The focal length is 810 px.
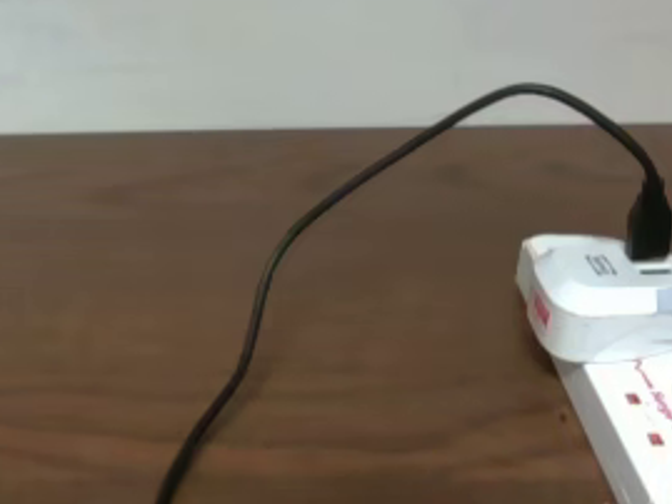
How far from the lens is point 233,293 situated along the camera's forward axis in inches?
16.91

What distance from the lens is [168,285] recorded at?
0.435 meters

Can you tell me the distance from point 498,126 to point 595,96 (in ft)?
0.242

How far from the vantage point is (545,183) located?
1.786 feet

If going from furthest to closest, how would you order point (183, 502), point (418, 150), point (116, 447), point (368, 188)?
1. point (418, 150)
2. point (368, 188)
3. point (116, 447)
4. point (183, 502)

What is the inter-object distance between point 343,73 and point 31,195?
24.0cm

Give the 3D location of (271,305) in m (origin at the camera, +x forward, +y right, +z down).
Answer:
(0.422, -0.035, 0.028)

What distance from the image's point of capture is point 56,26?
56.7 centimetres

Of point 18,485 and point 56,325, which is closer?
point 18,485

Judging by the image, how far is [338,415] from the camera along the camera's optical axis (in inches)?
13.85

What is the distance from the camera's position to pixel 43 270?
0.445 m

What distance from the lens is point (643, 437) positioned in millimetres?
309

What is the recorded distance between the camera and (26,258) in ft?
1.495

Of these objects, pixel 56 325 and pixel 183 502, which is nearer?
pixel 183 502

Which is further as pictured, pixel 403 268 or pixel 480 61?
pixel 480 61

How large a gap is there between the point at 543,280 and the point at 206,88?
339 millimetres

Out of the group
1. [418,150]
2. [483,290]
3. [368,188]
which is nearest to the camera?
[483,290]

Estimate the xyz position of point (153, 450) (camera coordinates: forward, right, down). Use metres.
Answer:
(0.331, -0.076, 0.082)

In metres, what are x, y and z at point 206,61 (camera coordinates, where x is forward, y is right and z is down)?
(0.589, -0.096, -0.140)

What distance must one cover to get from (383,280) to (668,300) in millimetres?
152

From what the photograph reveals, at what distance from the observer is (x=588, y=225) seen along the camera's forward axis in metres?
0.499

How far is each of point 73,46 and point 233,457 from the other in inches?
14.60

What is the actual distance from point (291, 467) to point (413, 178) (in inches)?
10.70
